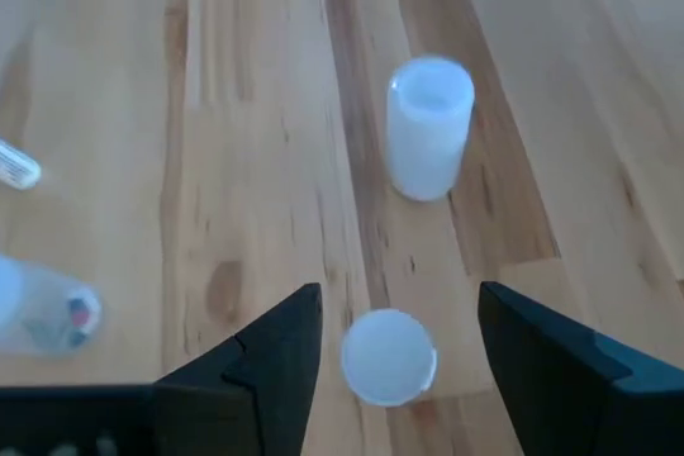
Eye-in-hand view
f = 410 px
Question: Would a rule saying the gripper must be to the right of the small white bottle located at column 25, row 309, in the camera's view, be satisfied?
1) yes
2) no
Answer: 1

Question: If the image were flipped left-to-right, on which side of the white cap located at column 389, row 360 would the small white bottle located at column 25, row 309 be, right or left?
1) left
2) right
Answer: 2

